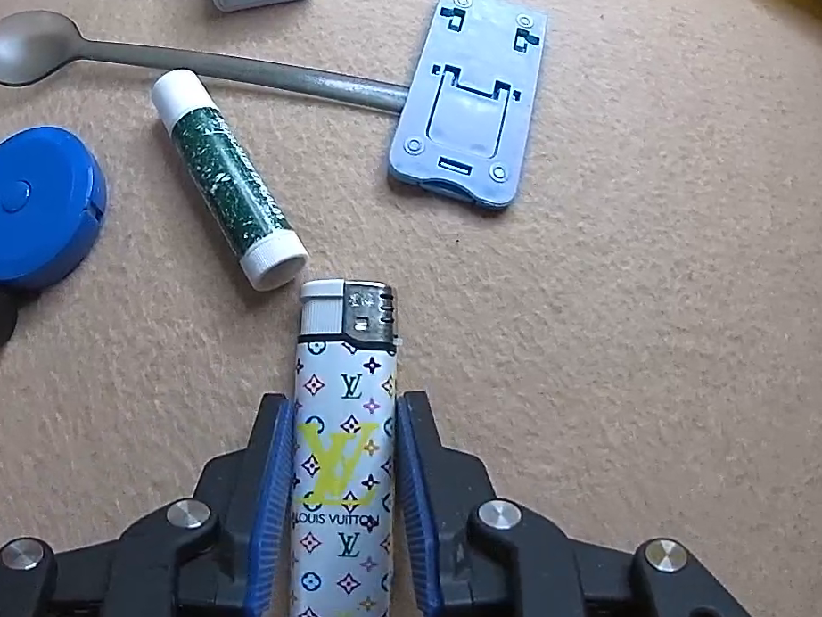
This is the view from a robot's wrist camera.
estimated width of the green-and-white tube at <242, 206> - 0.015 metres
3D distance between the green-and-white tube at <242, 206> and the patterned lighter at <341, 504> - 0.073 metres
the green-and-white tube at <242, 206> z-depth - 0.132 metres
